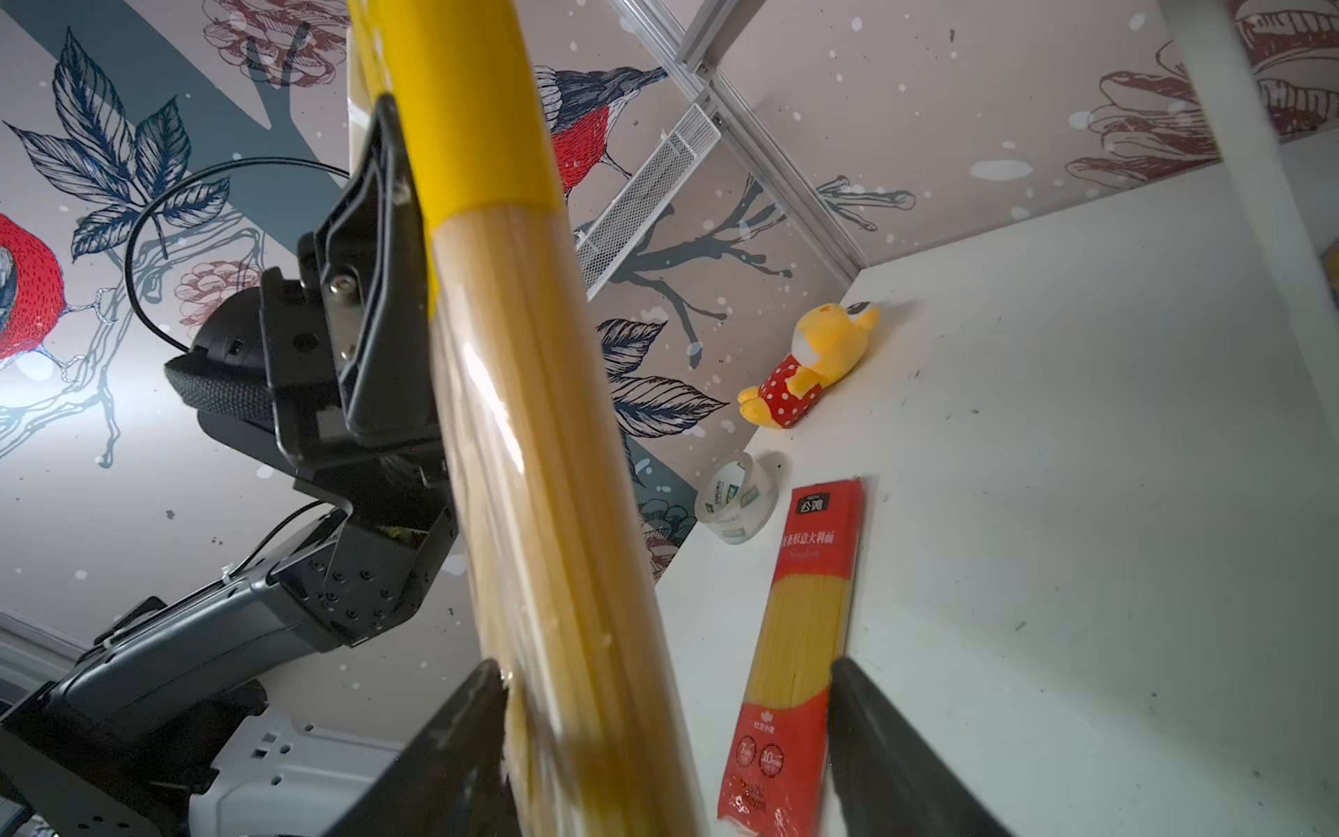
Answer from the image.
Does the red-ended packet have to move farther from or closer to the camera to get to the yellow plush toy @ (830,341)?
Farther.

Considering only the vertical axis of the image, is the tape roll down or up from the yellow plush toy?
Down.

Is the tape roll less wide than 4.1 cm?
No.

